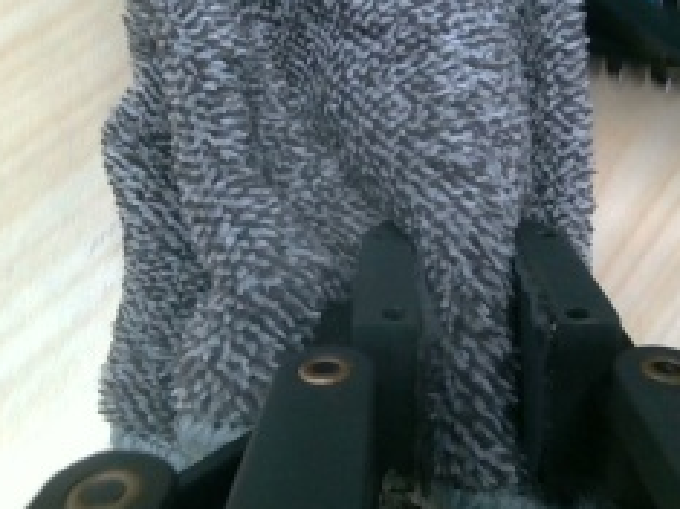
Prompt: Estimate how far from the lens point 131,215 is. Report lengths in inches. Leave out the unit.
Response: 4.0

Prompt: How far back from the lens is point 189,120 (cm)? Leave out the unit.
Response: 9.5

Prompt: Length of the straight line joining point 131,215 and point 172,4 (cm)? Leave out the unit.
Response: 3.3

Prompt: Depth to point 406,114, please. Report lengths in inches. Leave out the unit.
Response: 3.4

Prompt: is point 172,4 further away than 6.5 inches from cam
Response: no

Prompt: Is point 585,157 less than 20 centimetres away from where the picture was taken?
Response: yes

